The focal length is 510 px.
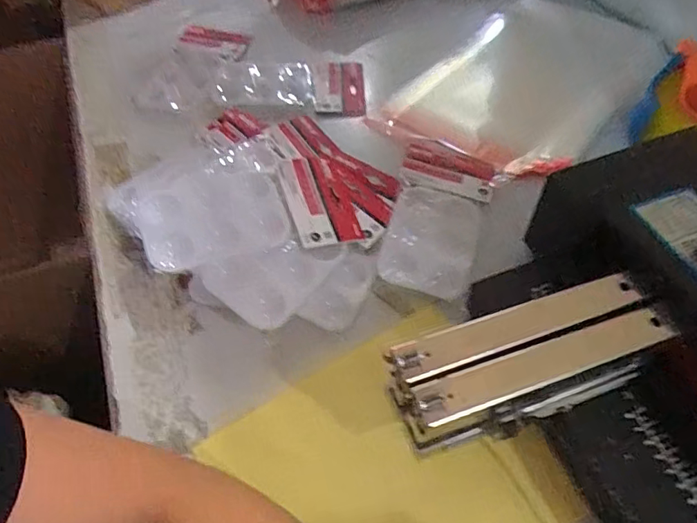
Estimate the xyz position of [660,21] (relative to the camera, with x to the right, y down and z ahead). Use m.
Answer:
(0.420, -0.322, 0.689)

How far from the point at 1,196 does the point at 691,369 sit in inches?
39.05

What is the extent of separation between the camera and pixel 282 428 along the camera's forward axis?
410 mm

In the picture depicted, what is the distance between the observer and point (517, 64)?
736 millimetres

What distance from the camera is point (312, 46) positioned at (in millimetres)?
836

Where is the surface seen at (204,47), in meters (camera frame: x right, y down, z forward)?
(-0.213, -0.316, 0.757)

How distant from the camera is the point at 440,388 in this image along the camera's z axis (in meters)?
0.302

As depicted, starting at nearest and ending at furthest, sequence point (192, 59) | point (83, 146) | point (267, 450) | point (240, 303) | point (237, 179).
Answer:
point (267, 450)
point (240, 303)
point (237, 179)
point (83, 146)
point (192, 59)

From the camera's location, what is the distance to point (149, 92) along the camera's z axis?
0.655 meters

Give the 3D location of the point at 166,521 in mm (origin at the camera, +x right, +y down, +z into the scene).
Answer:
(-90, 128, 253)

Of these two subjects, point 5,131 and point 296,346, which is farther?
point 5,131

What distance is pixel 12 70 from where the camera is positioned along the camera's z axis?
76.8 cm

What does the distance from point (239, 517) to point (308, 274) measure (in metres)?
0.230

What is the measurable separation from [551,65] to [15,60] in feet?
2.570

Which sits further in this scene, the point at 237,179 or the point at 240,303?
the point at 237,179

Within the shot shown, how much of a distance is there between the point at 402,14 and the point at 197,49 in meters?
0.322

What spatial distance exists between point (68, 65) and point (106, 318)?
0.502 m

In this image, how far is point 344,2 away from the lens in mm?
754

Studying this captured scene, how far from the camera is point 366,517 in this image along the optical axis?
1.206 ft

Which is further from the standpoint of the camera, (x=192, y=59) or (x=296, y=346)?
(x=192, y=59)

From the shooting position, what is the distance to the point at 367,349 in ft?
1.440

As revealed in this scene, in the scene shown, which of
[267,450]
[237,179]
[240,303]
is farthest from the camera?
[237,179]

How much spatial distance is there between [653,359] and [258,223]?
32.3cm
